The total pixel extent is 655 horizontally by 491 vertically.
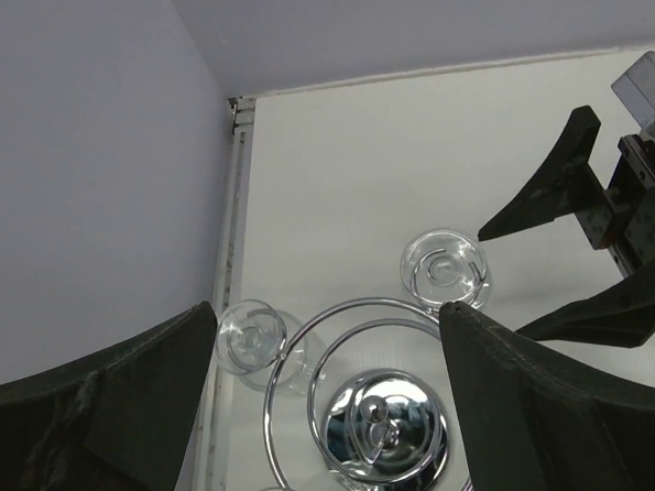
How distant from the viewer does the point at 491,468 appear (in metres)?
0.098

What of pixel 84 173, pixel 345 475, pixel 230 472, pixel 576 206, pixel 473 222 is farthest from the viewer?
pixel 473 222

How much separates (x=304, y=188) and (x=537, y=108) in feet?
1.181

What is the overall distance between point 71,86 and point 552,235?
1.812 ft

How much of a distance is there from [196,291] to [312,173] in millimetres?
236

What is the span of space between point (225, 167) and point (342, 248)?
25.4cm

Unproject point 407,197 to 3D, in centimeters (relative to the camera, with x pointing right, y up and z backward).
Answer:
(11.2, 6.6, -59.8)

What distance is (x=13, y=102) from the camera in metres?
0.333

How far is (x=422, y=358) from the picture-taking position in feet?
1.666

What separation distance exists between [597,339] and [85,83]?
1.596 ft

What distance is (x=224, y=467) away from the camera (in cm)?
50.3

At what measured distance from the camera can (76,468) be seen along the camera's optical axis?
0.074 meters

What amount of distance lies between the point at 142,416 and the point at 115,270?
1.233 ft

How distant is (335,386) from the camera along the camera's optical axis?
51.2 cm

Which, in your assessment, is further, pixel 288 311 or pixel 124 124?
pixel 288 311

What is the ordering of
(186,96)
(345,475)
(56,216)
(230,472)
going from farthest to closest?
(186,96) → (230,472) → (345,475) → (56,216)

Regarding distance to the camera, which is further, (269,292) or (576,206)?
(269,292)

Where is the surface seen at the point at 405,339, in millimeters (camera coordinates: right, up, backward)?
(95, -115, -520)

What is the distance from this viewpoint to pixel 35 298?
1.105ft

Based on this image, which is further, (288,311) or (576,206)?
(288,311)

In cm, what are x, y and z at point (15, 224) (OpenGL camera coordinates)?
(-23.3, 1.6, -32.6)

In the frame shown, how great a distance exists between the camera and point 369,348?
1.719ft

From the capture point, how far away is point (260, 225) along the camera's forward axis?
62.4 centimetres
